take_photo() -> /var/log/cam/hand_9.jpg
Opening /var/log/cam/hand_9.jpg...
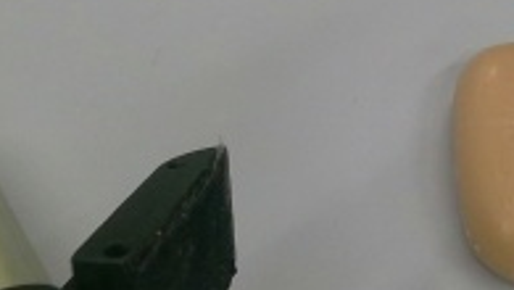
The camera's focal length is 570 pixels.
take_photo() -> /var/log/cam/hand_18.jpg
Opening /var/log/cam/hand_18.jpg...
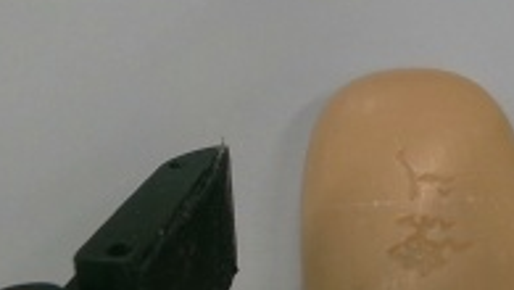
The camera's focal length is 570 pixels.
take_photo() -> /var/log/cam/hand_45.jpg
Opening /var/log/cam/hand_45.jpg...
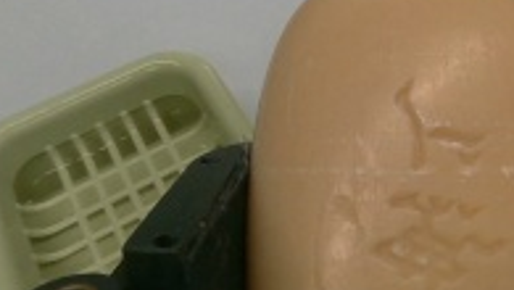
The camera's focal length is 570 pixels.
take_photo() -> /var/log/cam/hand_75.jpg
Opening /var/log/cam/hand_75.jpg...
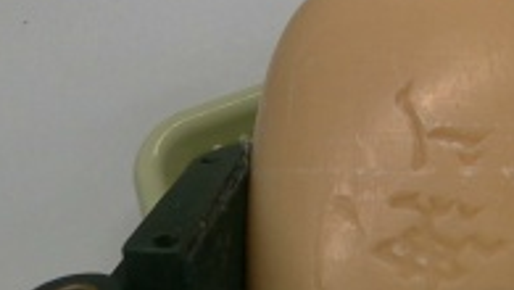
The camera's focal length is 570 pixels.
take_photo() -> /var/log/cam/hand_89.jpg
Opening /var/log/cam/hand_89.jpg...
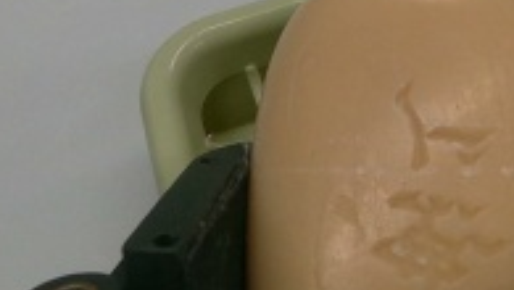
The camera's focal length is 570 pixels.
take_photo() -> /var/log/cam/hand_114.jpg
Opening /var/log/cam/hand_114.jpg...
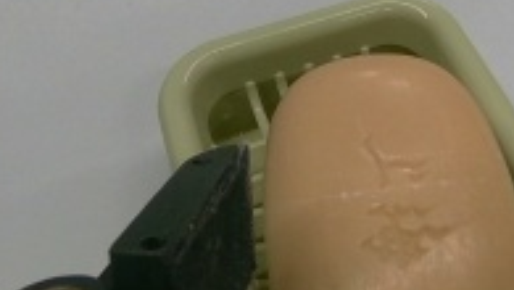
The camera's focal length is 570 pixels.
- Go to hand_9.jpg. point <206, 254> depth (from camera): 8.8 centimetres
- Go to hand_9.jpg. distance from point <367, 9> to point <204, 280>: 17.9 centimetres
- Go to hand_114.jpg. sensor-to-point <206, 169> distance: 8.9 centimetres
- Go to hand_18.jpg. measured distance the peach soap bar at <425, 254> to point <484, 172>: 2.5 centimetres
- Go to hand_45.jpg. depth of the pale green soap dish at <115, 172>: 20.4 centimetres
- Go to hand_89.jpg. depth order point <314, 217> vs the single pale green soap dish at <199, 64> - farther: The single pale green soap dish at <199, 64>
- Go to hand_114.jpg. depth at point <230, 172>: 8.9 centimetres
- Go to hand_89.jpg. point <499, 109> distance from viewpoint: 7.3 centimetres
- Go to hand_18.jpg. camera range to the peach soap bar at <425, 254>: 12.0 centimetres
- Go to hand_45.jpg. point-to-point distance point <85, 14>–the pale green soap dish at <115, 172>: 9.8 centimetres
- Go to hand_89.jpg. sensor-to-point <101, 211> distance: 15.5 centimetres
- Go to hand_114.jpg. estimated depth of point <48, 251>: 17.1 centimetres
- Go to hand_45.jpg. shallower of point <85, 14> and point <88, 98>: Point <88, 98>
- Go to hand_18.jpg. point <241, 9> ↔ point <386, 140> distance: 8.2 centimetres
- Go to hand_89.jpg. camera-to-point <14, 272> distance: 15.1 centimetres
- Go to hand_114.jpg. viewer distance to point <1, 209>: 18.0 centimetres
